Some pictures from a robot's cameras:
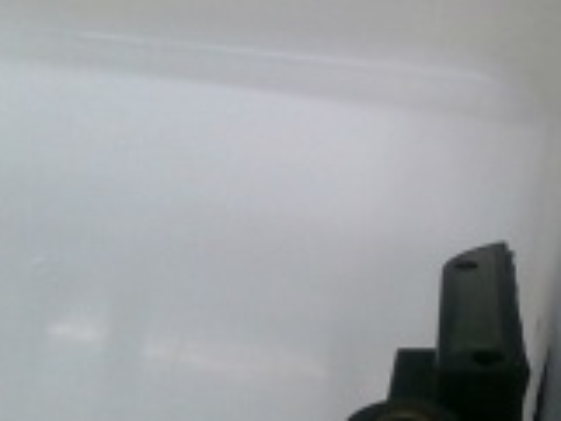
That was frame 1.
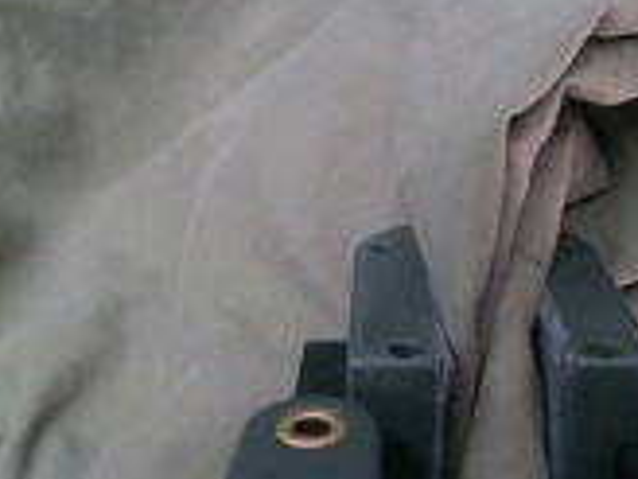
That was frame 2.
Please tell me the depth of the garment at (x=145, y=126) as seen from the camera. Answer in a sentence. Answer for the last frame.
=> It's about 17.4 centimetres away.
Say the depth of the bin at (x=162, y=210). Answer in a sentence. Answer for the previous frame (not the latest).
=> I'd estimate 22.6 centimetres.
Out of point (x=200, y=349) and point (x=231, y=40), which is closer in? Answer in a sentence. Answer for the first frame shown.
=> Point (x=200, y=349) sits closer.
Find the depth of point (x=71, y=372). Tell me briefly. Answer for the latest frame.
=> Depth: 14.6 centimetres.
